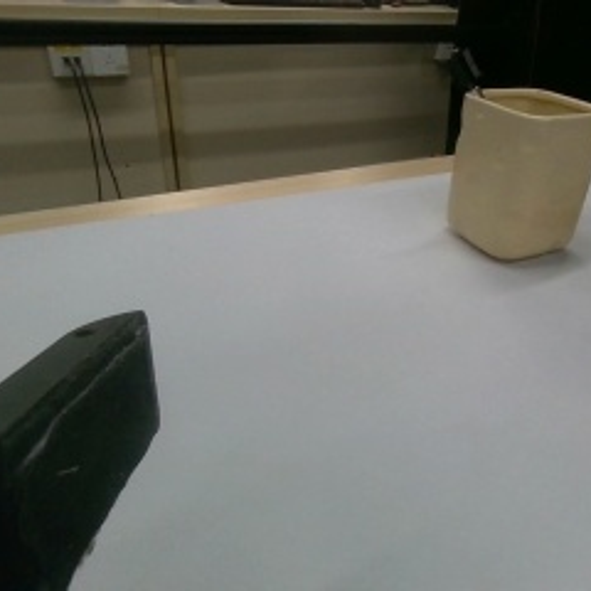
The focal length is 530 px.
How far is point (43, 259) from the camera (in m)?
0.362
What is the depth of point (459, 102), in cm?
154.2
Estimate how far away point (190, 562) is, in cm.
18.8
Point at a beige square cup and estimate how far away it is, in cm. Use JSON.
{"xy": [530, 129], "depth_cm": 34.2}
